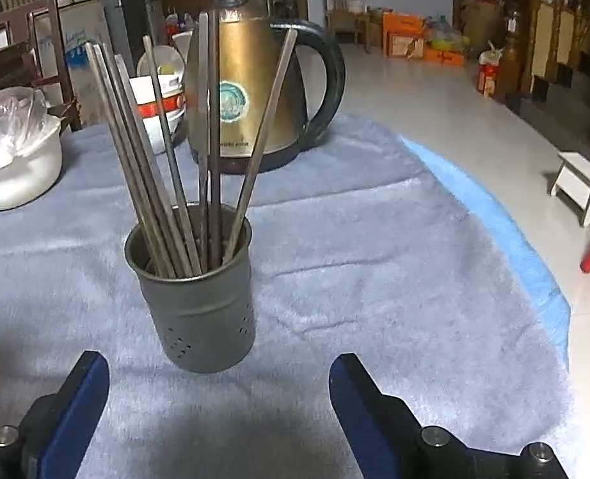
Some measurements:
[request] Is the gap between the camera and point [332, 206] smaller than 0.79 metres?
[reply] Yes.
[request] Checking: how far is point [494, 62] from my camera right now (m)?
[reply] 2.634 metres.
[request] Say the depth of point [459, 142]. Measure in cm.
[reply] 204.9 centimetres.
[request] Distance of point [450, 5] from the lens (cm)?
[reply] 389.5 centimetres.
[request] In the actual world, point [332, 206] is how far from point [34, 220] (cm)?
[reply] 37.5 centimetres.
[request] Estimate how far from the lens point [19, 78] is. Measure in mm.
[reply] 726 millimetres.
